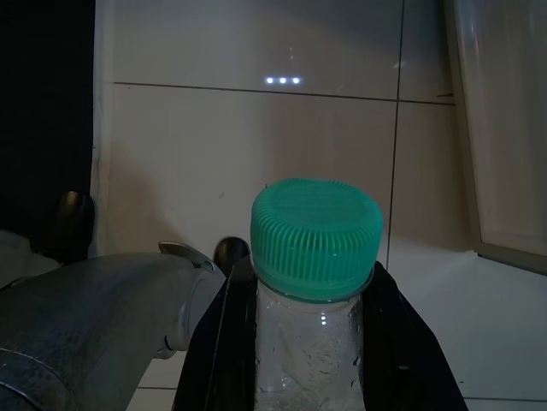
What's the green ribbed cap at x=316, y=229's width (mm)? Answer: Roughly 26 mm.
